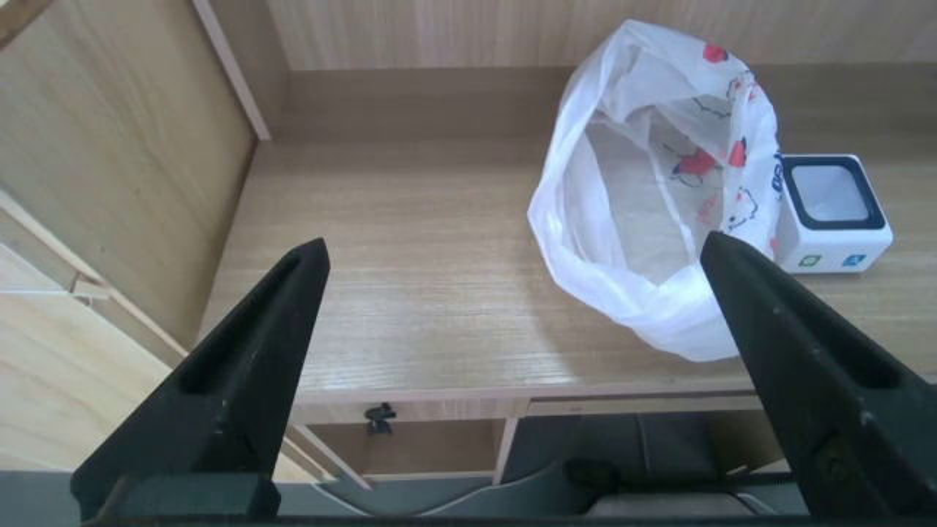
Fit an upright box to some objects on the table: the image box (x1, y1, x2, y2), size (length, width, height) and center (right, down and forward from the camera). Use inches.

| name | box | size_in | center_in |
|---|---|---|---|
| white plastic bag | [529, 20, 782, 362] | [13.0, 8.2, 5.3] | [7.0, -3.0, 18.7] |

